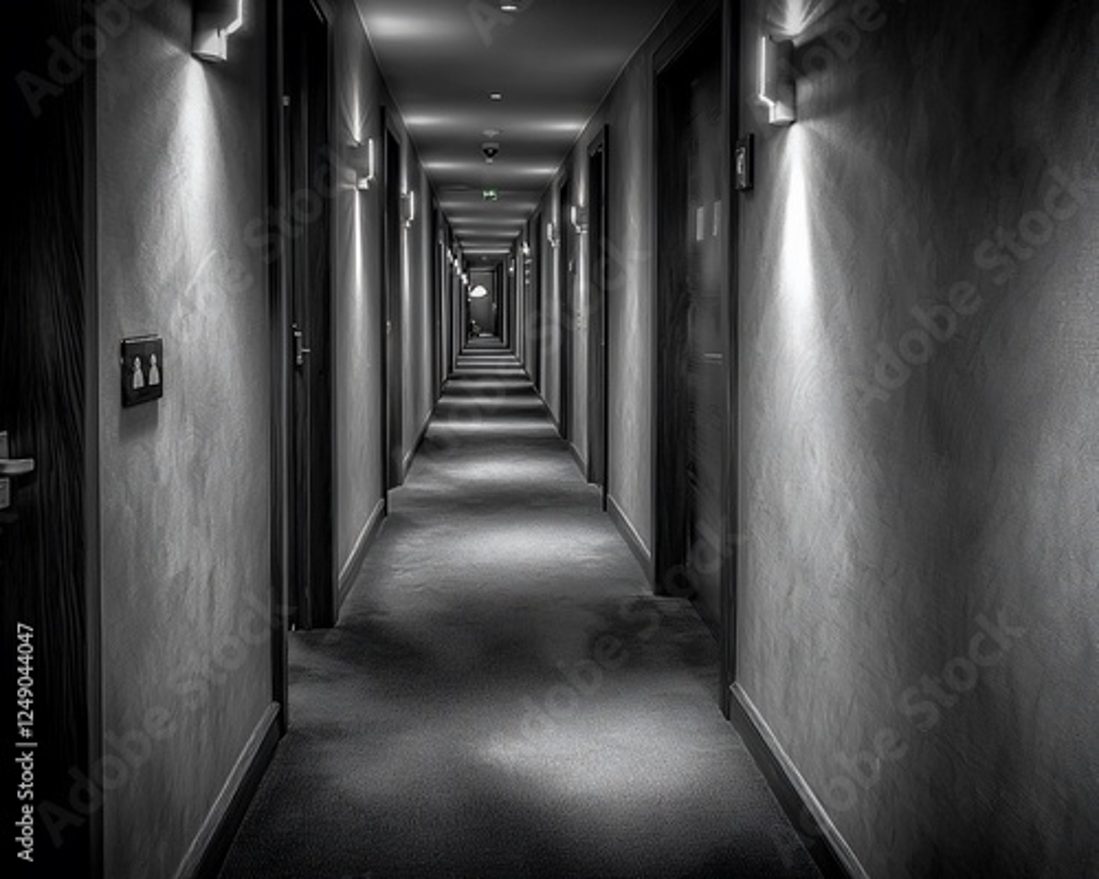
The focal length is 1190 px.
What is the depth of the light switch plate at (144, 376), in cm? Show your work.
Endpoints: (141, 336), (142, 404)
Physical span ~ 12.4 cm
Span in pixels = sqrt((142 - 141)**2 + (404 - 336)**2) = 68 px
Depth = focal length * physical span / span in pixels = 1190 * 12.4 / 68 = 217.0 cm
